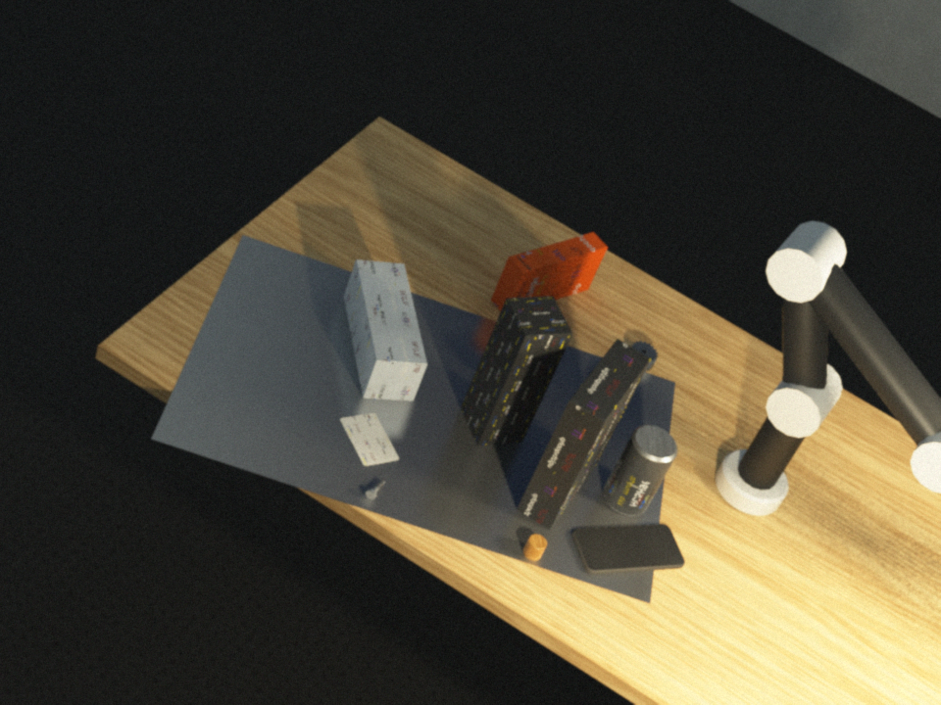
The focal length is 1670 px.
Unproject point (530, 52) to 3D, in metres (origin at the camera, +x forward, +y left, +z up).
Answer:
(4.330, -0.157, 0.780)

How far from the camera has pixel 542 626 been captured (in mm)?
2119

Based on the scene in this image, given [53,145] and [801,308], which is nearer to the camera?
[801,308]

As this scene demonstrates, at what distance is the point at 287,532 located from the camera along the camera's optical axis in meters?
2.985

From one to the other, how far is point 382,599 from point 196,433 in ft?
2.803

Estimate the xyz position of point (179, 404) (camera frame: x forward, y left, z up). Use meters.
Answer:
(2.205, 0.384, -0.069)

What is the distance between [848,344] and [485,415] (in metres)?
0.495

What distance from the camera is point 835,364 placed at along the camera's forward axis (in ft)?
12.397

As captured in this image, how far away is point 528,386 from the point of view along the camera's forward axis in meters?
2.247

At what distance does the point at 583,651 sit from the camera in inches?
83.06

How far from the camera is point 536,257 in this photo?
2.491 metres

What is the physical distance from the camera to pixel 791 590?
228.9 centimetres

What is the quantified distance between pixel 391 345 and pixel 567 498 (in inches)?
12.68

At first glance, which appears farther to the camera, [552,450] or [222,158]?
[222,158]

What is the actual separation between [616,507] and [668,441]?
0.124 m

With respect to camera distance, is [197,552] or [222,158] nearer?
[197,552]

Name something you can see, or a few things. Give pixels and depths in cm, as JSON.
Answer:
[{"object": "phone", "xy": [627, 548], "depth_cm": 224.4}, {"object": "cylinder", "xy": [534, 547], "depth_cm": 217.4}]

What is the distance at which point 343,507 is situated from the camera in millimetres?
2178
